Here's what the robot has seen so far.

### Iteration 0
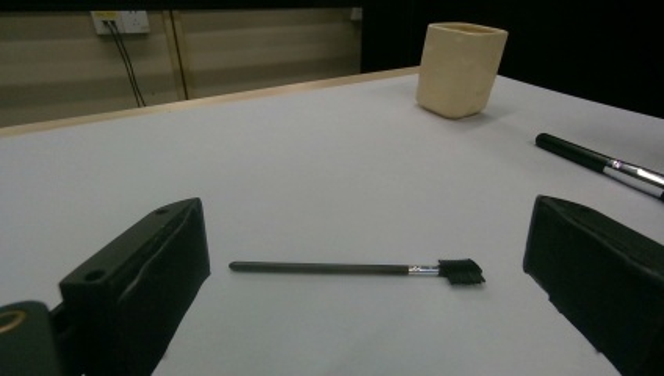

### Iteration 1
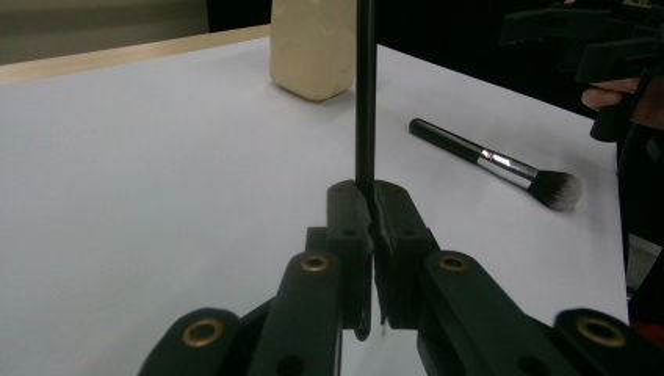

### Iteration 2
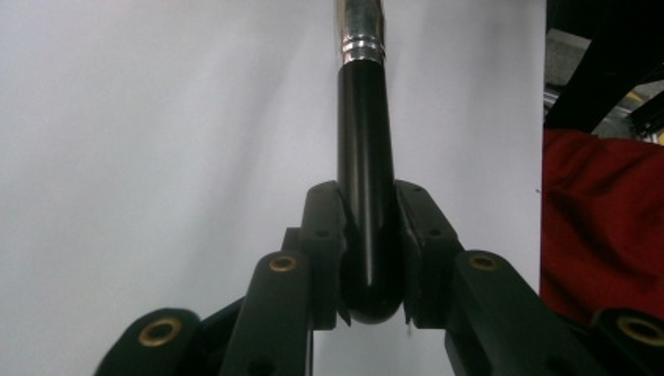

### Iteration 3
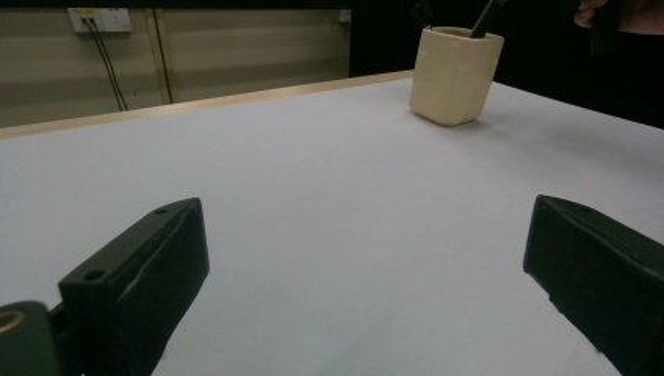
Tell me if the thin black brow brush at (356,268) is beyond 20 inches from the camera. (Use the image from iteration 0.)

nope

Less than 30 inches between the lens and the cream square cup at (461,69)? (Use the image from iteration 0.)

yep

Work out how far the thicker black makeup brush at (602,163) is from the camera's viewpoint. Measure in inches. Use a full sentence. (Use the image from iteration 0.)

Along the camera's viewing axis, the thicker black makeup brush at (602,163) is 13.7 inches out.

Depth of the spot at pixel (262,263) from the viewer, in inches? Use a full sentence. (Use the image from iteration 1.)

The distance between the lens and the spot at pixel (262,263) is 7.8 inches.

